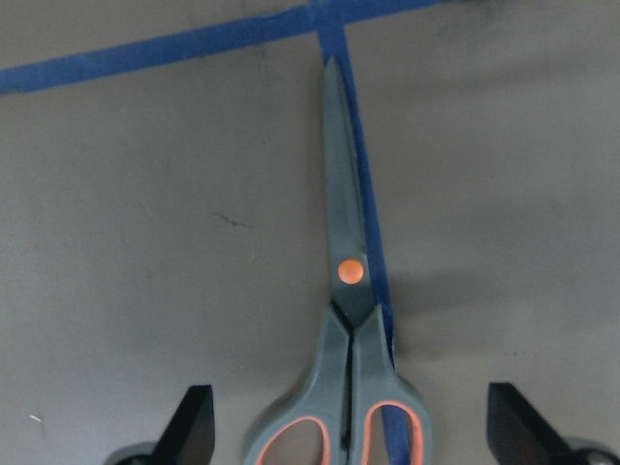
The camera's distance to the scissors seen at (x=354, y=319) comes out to 184 millimeters.
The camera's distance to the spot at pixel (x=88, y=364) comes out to 195 millimeters.
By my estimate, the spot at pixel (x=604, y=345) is 189 millimeters from the camera.
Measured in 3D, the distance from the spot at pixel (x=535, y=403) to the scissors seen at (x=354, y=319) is 89 millimeters.
